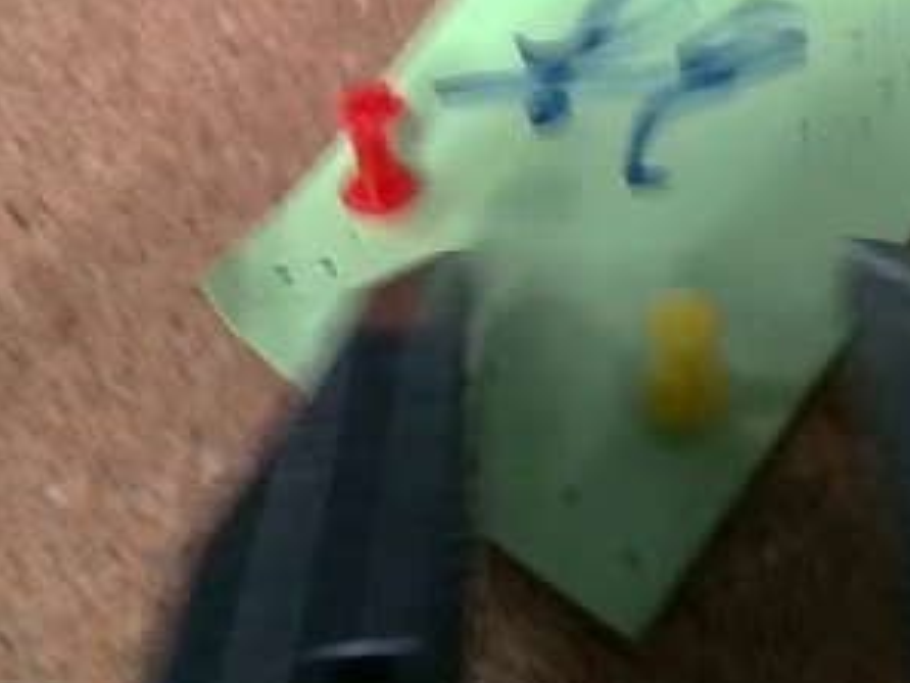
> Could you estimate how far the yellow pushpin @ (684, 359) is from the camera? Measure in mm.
105 millimetres
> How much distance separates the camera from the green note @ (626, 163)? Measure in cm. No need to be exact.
11 centimetres
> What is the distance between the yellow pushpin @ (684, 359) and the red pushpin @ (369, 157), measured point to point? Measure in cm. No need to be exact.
3 centimetres
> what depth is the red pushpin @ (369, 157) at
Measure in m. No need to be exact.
0.11 metres
